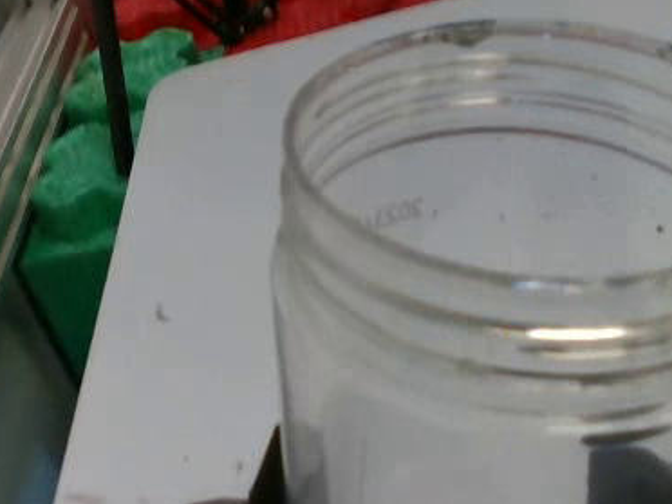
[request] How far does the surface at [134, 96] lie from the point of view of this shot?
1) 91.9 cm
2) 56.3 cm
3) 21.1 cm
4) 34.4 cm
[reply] 1) 91.9 cm
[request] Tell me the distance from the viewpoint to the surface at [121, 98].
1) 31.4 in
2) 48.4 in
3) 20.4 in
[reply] 1) 31.4 in
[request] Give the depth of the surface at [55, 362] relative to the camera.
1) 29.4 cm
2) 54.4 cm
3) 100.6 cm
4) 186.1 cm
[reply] 3) 100.6 cm
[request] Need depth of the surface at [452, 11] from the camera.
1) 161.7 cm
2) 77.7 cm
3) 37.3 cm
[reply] 2) 77.7 cm
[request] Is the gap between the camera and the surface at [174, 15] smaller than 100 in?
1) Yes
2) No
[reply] 1) Yes
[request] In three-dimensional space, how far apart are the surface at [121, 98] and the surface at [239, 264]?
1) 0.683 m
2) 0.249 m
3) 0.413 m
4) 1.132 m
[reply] 2) 0.249 m
